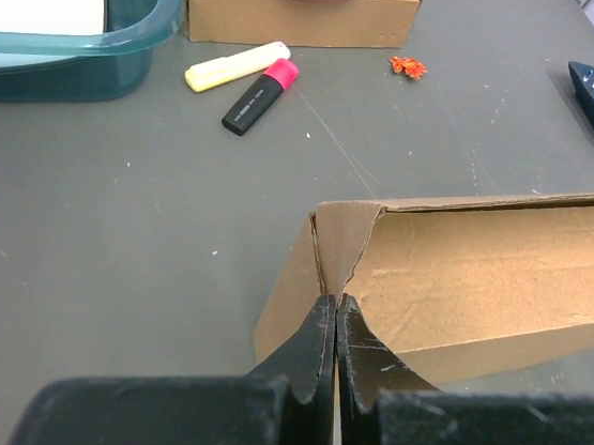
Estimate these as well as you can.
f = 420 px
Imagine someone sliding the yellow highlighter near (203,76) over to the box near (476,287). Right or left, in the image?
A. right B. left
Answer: A
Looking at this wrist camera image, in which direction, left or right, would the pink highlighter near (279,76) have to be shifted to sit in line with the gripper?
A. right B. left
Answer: A
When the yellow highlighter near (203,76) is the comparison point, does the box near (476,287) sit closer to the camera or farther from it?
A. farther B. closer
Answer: B
